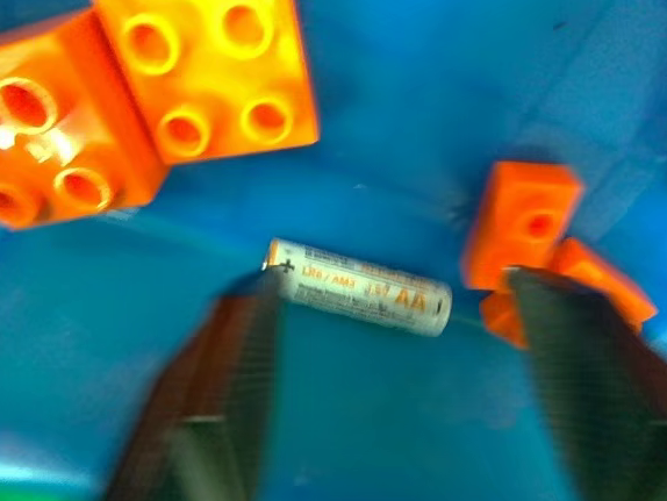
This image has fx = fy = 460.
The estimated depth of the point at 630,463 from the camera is 6.5 cm.
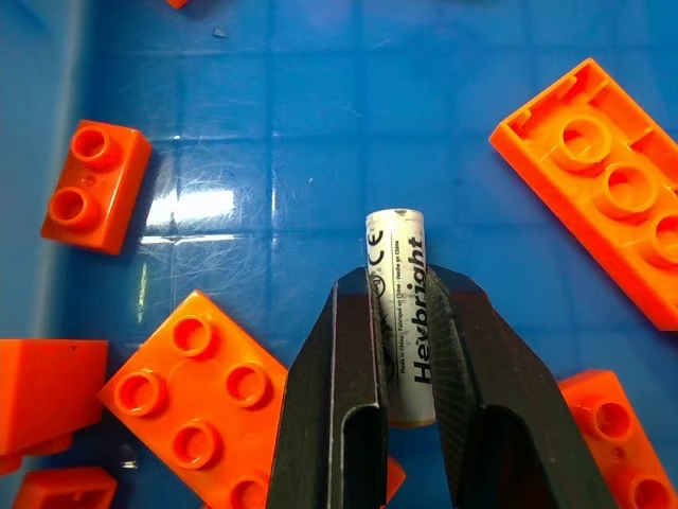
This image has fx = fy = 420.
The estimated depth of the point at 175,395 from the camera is 9.0 cm.
